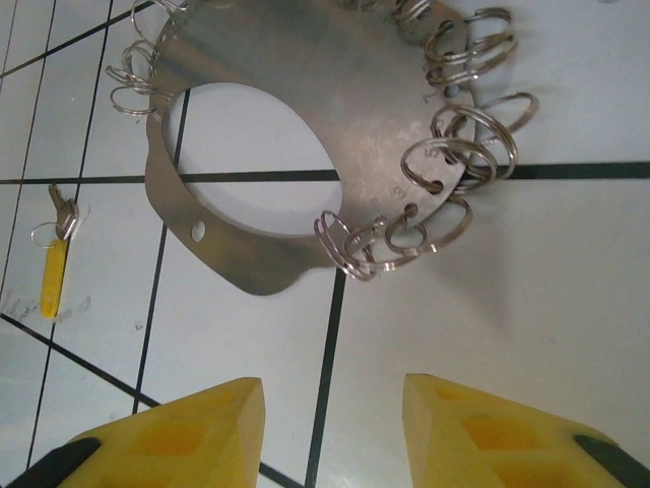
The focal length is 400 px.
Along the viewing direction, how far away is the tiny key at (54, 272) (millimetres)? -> 242mm
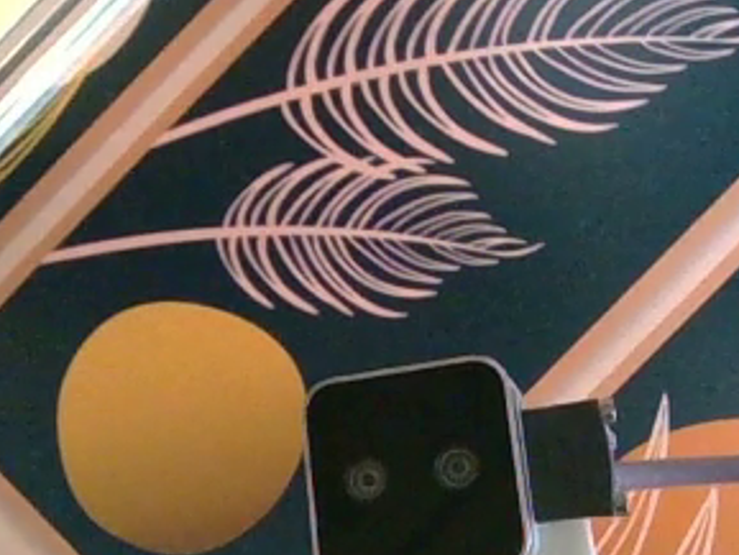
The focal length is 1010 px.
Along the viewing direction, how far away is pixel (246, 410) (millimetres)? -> 697mm
